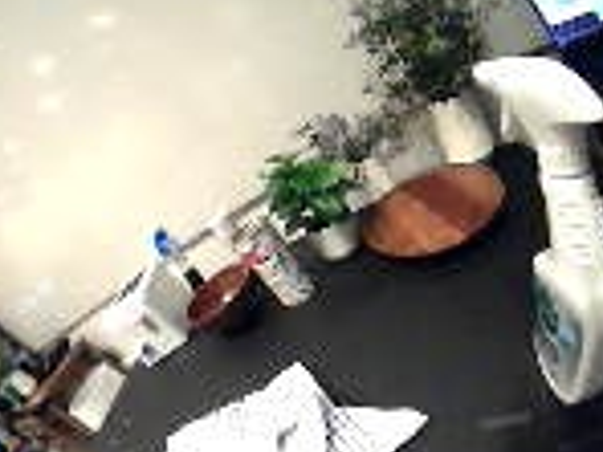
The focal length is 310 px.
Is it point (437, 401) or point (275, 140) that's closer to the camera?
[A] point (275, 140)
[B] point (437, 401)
B
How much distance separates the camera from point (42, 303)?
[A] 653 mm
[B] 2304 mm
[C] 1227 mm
C
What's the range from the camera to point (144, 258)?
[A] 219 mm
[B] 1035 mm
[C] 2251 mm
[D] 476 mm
B
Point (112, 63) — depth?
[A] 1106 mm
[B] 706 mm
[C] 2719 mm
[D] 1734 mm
B
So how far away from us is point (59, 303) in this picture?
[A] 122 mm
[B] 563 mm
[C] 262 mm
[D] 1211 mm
D
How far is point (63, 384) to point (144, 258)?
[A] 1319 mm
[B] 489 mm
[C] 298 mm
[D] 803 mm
D
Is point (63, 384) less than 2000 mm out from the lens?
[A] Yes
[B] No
A
